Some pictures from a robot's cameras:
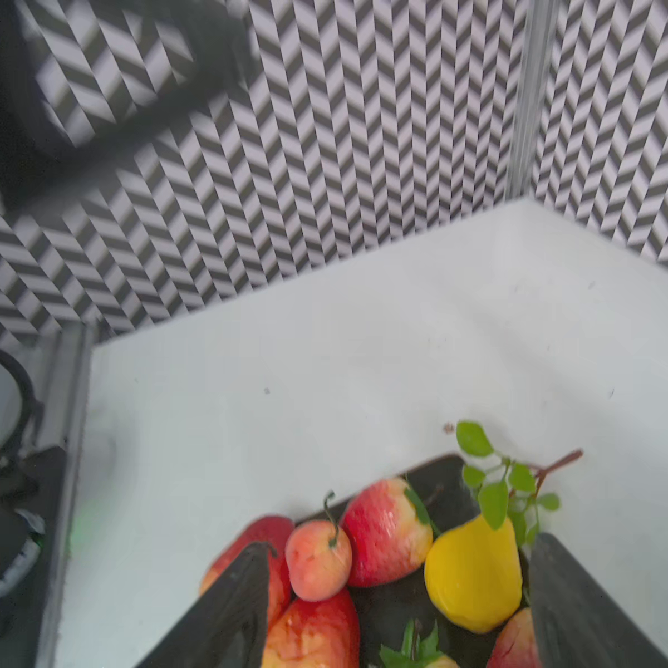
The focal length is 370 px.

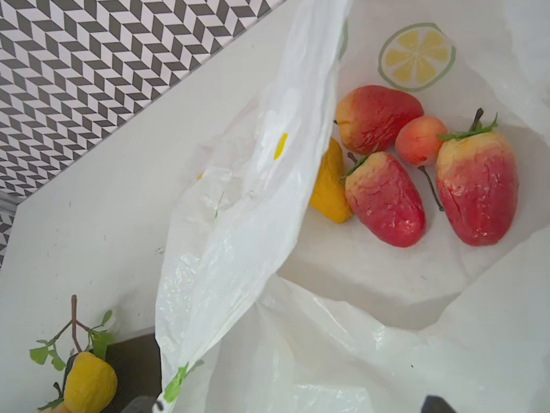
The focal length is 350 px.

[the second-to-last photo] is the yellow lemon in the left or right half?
Right
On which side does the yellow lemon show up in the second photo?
Left
